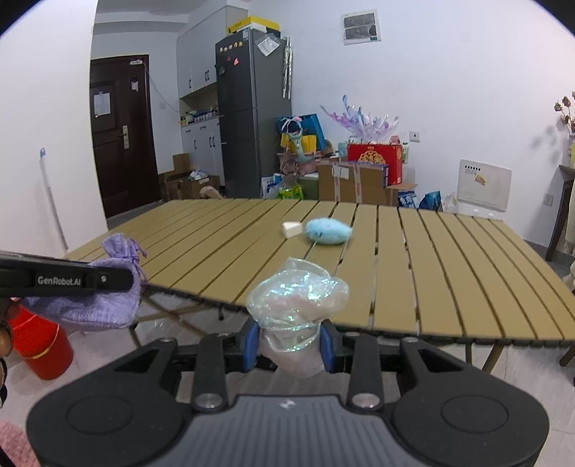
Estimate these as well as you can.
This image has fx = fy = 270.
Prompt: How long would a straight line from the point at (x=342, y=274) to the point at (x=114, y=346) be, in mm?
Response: 1033

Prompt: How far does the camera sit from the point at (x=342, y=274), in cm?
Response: 40.8

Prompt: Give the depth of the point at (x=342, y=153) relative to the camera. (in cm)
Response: 203.5

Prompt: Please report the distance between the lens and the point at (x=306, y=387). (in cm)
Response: 77.3

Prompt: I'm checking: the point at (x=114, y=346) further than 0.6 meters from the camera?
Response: yep

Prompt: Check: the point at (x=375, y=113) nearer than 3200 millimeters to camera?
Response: yep

